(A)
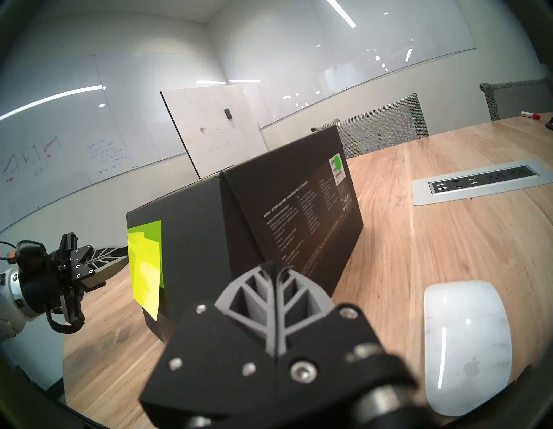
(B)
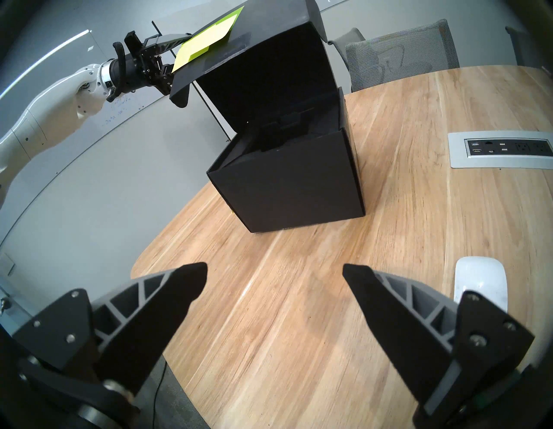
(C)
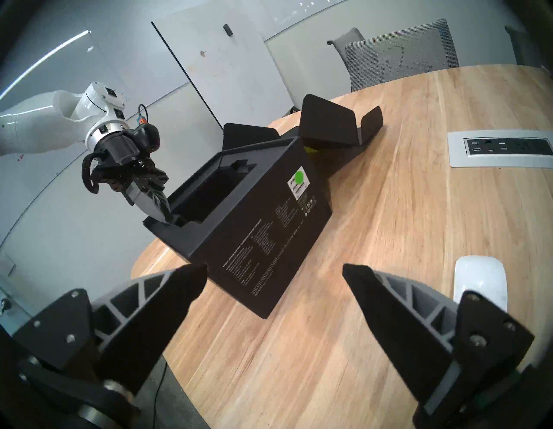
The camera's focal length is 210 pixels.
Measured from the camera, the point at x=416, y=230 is 27 cm away.
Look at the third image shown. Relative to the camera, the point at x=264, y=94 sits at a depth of 233 cm.
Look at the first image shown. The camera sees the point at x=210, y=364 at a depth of 5 cm.
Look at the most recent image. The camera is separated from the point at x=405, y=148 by 40 cm.
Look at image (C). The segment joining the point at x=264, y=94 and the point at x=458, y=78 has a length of 214 cm.
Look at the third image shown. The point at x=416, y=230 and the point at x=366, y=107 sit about 54 cm from each other.
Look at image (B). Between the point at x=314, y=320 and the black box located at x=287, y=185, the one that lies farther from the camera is the black box located at x=287, y=185.
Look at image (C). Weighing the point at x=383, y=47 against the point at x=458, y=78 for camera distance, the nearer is the point at x=458, y=78.
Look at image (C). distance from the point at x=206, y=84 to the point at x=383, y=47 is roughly 159 cm
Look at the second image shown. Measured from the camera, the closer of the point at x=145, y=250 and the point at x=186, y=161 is the point at x=145, y=250.
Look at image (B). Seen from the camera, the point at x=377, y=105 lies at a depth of 62 cm.
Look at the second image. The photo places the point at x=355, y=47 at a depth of 81 cm.
